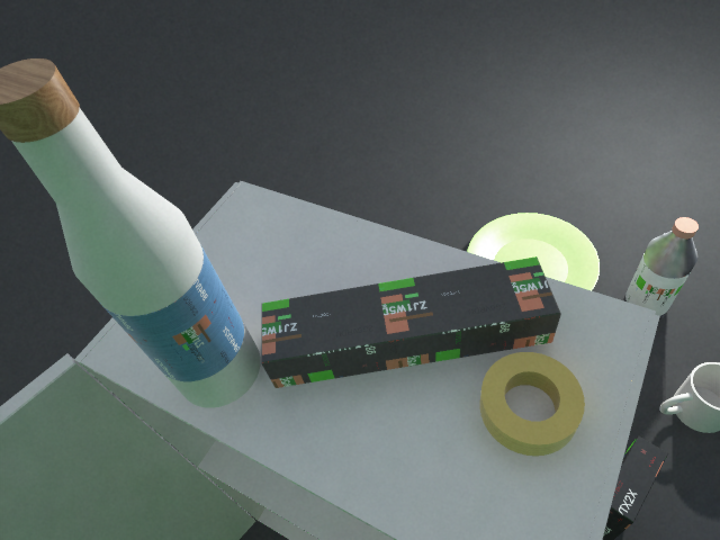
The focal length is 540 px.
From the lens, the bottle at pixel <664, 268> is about 79.5 cm away.
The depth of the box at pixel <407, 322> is 34.2 cm.
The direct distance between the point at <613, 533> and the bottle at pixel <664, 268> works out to 38.7 cm.
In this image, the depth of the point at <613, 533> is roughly 62.6 cm.
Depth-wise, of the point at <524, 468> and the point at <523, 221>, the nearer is the point at <524, 468>.
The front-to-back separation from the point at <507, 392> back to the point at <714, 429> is 42.4 cm.
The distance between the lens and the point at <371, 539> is 52.2 cm.
